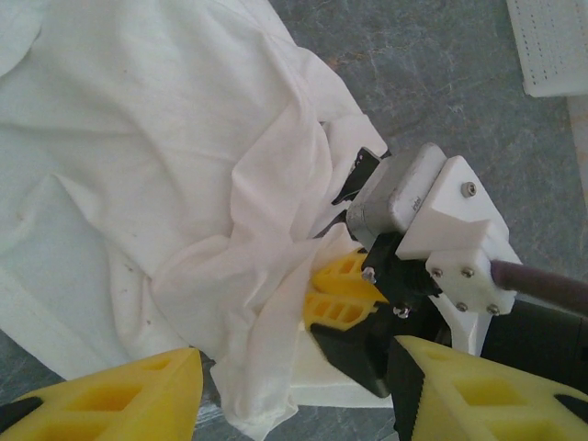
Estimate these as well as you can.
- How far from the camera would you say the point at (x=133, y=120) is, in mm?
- 196 millimetres.
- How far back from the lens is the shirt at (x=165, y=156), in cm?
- 20.5 centimetres.
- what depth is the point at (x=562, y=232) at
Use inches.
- 22.8 inches.
